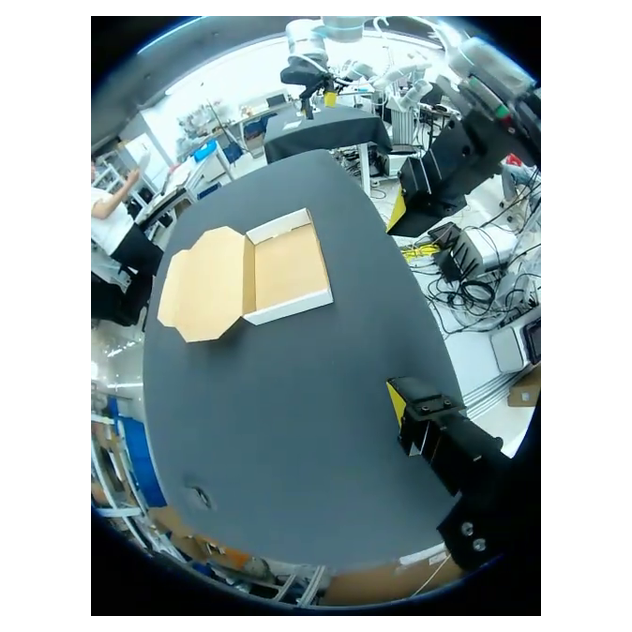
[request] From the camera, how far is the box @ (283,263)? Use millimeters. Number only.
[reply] 369
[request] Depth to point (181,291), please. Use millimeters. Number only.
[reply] 308
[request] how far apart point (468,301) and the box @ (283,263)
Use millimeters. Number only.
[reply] 984
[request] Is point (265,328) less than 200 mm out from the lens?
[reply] No.
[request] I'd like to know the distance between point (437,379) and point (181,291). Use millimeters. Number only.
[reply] 462
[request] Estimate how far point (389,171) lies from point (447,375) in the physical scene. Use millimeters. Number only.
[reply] 1697
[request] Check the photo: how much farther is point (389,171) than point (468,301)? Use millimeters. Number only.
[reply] 462
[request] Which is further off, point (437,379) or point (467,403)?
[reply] point (467,403)
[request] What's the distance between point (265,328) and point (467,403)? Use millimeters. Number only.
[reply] 1043
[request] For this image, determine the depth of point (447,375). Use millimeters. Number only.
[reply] 231
